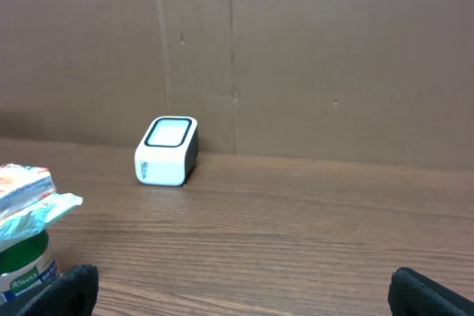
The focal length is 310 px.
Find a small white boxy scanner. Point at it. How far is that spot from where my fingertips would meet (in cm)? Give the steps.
Where the fingertips would meet: at (243, 281), depth ≈ 9.5 cm
Small white boxy scanner: at (167, 148), depth ≈ 52.0 cm
Forward = object depth - fingertip depth = 52.0 - 9.5 = 42.5 cm
Right of the fingertips ≈ -12.9 cm
Down from the fingertips ≈ -6.9 cm
Total distance = sqrt(forward^2 + right^2 + down^2) = sqrt(42.5^2 + (-12.9)^2 + (-6.9)^2) = 44.9 cm
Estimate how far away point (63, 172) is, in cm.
59.0
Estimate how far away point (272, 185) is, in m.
0.53
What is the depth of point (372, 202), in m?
0.47
